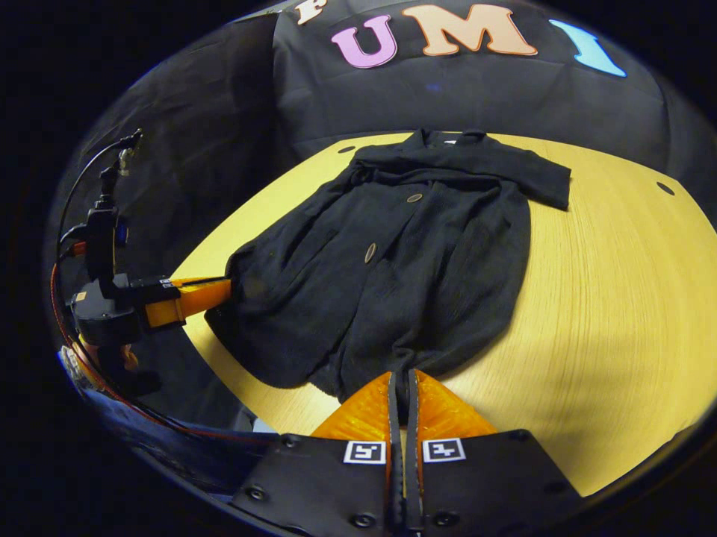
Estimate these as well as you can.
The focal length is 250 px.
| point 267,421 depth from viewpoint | 142mm |
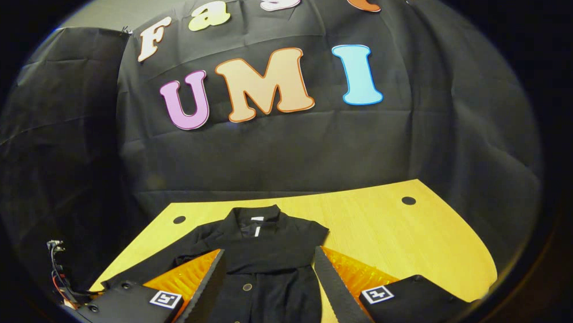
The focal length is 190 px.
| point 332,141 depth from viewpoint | 754mm |
